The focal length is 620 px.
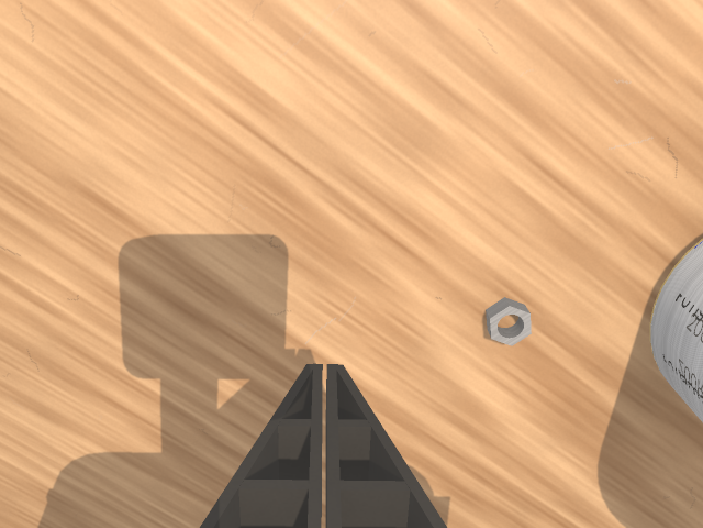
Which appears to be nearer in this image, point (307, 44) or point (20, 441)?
point (307, 44)

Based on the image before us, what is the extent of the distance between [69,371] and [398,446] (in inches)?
4.76

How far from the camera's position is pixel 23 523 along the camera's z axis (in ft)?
0.789

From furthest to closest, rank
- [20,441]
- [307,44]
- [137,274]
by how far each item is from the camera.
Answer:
[20,441]
[137,274]
[307,44]

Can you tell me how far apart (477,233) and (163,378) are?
0.119 m

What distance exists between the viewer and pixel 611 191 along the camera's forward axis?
0.625 ft

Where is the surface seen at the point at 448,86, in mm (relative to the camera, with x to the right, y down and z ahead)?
(28, -51, 178)

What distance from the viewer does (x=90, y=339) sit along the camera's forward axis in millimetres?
209

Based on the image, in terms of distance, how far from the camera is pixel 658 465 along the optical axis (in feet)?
0.754

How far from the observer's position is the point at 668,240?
196 mm

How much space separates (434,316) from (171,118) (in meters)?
0.104

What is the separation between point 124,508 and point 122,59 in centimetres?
16.8

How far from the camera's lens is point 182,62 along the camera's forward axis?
175mm

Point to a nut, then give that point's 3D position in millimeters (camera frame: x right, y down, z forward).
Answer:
(515, 329), at (54, 21, 205)

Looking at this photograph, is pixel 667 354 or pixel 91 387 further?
pixel 91 387

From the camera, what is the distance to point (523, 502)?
0.775 feet

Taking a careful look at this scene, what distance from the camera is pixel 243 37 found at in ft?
0.566

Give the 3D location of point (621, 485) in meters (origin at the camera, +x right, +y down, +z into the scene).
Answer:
(0.100, 0.082, 0.233)
